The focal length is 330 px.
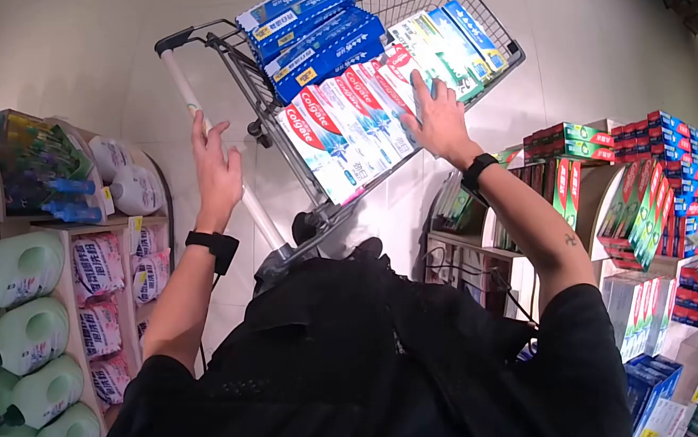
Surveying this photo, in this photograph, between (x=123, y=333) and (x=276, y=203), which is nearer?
(x=123, y=333)

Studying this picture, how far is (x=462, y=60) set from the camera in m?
0.743

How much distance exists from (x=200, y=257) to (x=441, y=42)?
2.457 ft

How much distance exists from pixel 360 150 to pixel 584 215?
817mm

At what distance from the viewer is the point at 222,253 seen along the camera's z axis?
50.8 cm

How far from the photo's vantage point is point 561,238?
13.94 inches

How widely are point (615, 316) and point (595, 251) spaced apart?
0.578 feet

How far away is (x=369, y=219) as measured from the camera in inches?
63.56

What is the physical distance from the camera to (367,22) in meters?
0.537

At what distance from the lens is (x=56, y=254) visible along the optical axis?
0.614m

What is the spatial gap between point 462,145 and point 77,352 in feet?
3.756

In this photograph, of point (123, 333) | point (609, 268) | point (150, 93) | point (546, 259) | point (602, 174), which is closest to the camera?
point (546, 259)

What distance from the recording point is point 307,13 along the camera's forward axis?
565mm

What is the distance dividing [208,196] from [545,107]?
6.521ft

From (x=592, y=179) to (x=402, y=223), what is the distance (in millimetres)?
919

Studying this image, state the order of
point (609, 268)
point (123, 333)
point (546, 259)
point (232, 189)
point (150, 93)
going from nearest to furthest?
point (546, 259)
point (232, 189)
point (609, 268)
point (123, 333)
point (150, 93)

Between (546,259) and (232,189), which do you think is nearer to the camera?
(546,259)

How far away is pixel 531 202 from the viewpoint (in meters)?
0.405

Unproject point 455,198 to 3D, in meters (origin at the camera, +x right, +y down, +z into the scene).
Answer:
(0.448, -0.081, 1.330)

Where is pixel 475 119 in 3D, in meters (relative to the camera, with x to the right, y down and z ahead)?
(0.717, -0.540, 1.684)

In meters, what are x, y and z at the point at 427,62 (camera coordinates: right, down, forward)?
(0.201, -0.385, 0.735)

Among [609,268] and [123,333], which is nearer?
[609,268]

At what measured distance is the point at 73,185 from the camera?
2.380ft
